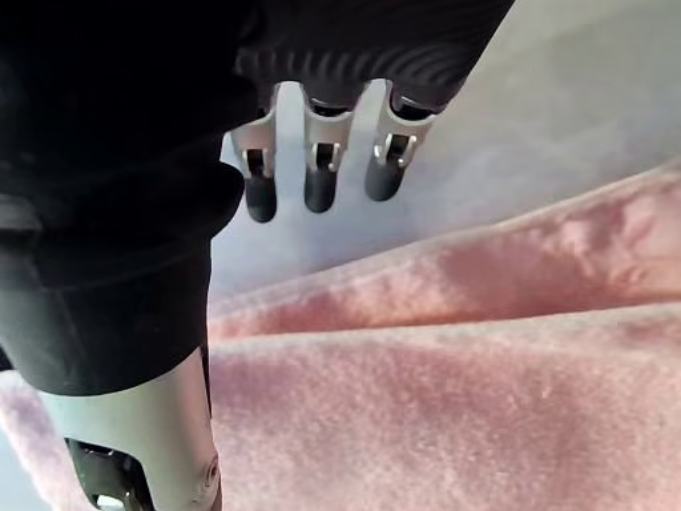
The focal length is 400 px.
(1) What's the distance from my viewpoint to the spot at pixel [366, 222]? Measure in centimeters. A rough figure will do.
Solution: Roughly 28 cm from the viewpoint.
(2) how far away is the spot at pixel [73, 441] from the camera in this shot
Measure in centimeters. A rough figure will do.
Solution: Somewhere near 7 cm.
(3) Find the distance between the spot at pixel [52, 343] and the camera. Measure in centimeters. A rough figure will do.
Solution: The depth is 6 cm.
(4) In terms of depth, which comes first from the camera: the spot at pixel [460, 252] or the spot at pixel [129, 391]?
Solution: I'd say the spot at pixel [129, 391].
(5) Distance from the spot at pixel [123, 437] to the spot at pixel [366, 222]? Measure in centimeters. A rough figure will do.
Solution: I get 22 cm.
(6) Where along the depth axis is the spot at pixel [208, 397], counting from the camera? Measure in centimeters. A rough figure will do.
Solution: Roughly 9 cm.
